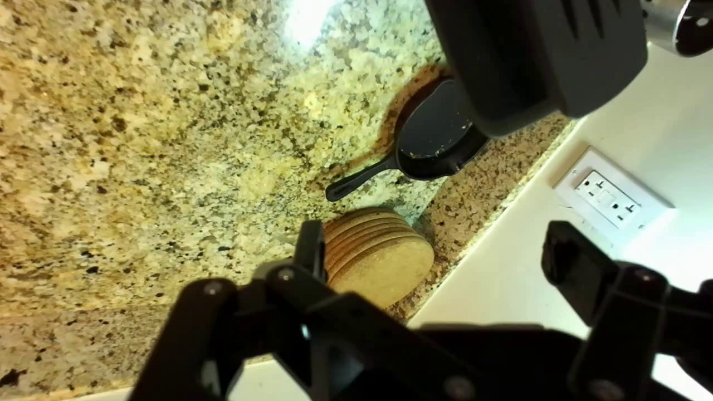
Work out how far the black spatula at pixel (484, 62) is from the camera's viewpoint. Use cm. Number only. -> 14.6
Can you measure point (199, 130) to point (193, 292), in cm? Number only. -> 33.5
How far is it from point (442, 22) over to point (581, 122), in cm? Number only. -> 43.0
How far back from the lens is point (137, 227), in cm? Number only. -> 45.4
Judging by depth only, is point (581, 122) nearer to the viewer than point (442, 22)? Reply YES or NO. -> NO
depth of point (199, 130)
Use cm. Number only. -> 40.6
